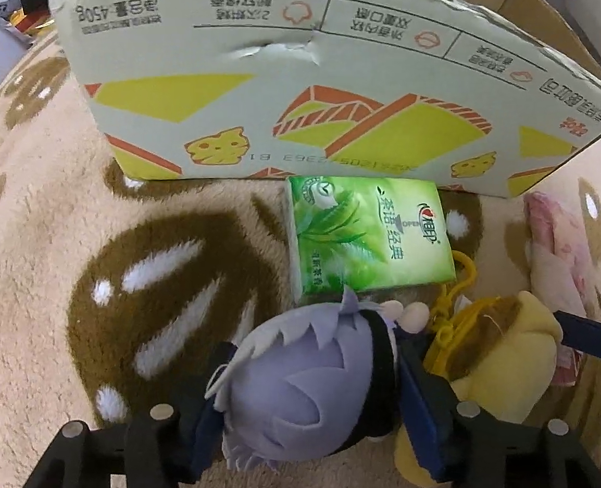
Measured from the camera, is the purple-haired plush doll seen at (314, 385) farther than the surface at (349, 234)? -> No
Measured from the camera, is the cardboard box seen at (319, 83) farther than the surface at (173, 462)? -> Yes
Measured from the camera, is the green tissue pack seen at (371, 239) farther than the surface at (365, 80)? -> Yes
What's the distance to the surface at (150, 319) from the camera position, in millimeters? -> 132 mm
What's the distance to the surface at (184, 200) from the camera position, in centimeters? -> 15.0 cm
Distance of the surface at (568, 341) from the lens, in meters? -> 0.120 m
